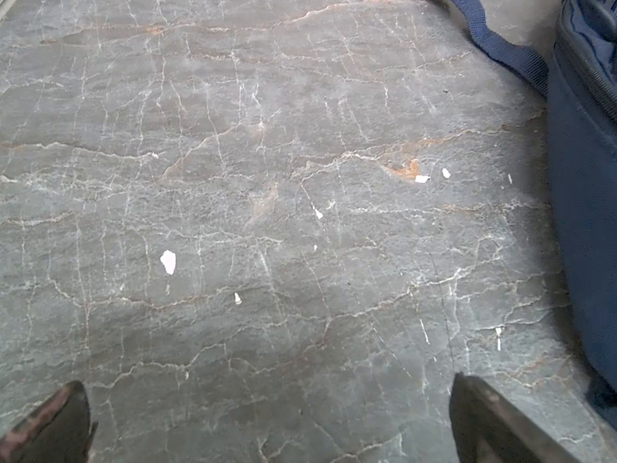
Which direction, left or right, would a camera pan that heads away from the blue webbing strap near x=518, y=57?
Left
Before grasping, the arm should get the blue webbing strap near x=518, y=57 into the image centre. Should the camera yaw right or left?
Right
